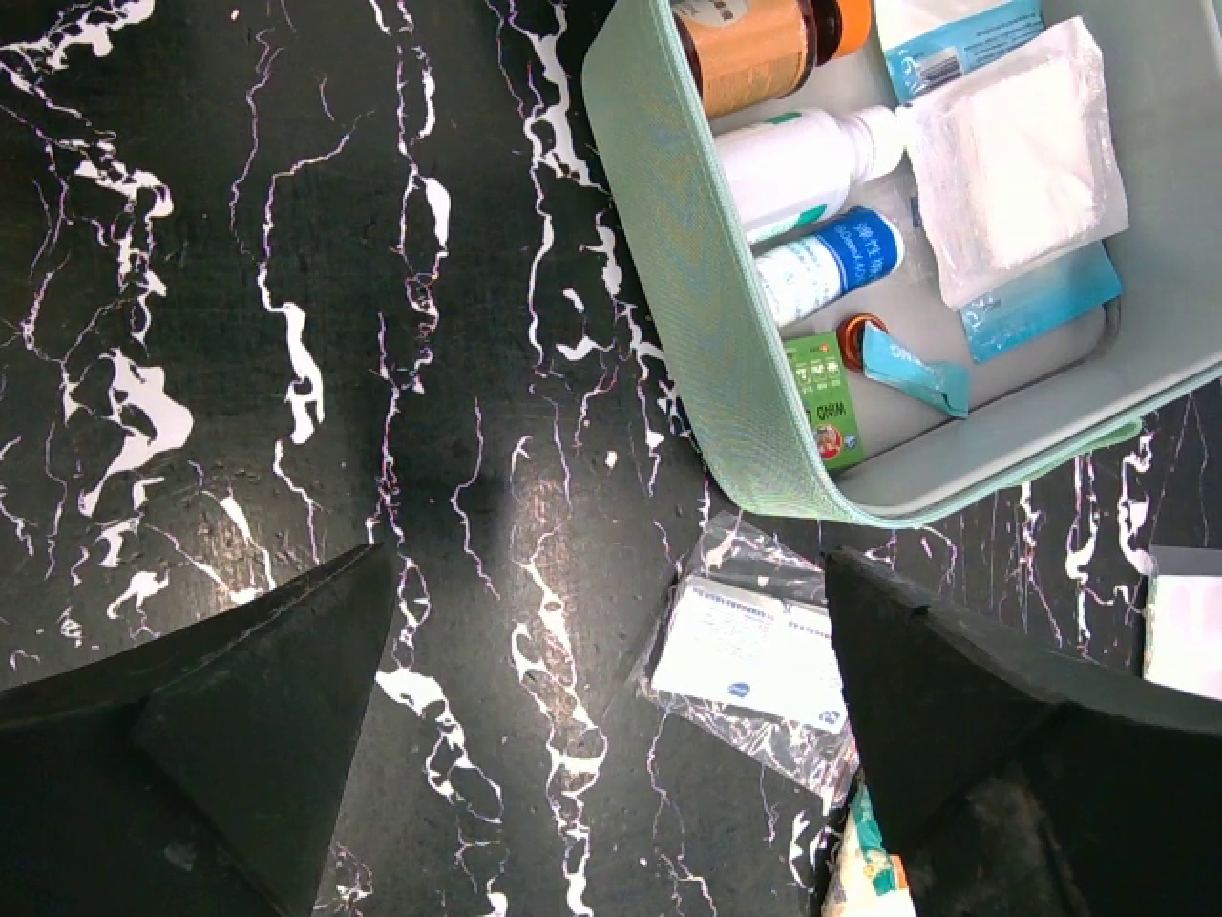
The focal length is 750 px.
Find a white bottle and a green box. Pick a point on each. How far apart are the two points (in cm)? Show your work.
White bottle: at (791, 167), depth ≈ 28.4 cm
Green box: at (816, 363), depth ≈ 31.5 cm
Difference across the image ≈ 7.4 cm
Depth difference = 31.5 - 28.4 = 3.1 cm
Distance = √(difference across the image² + depth difference²) = √(7.4² + 3.1²) = 8.0 cm
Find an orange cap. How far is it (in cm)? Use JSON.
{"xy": [854, 39], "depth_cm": 30.4}
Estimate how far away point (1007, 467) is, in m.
0.275
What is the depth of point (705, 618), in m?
0.321
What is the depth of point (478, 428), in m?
0.298
